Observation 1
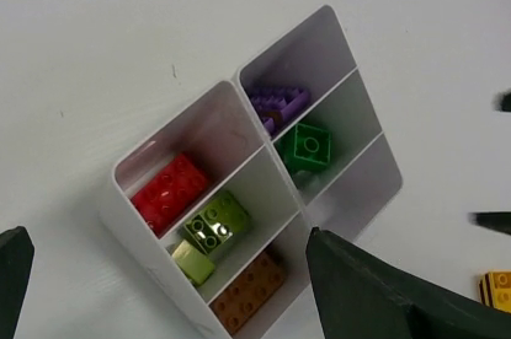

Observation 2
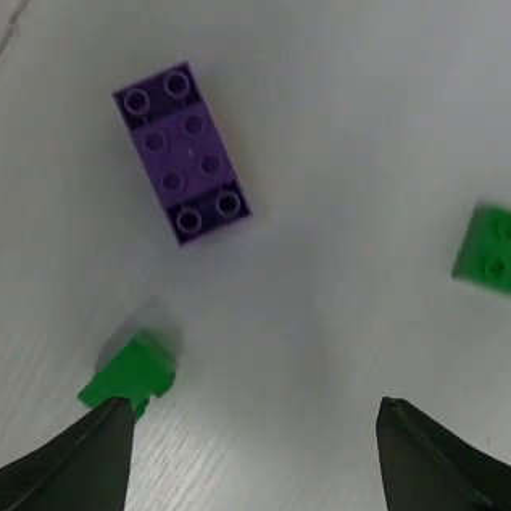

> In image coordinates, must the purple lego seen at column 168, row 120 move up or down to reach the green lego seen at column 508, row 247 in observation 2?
down
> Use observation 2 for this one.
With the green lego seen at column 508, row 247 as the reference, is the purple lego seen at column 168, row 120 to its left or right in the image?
left
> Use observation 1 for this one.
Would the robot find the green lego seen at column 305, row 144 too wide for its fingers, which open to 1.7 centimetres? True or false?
True.
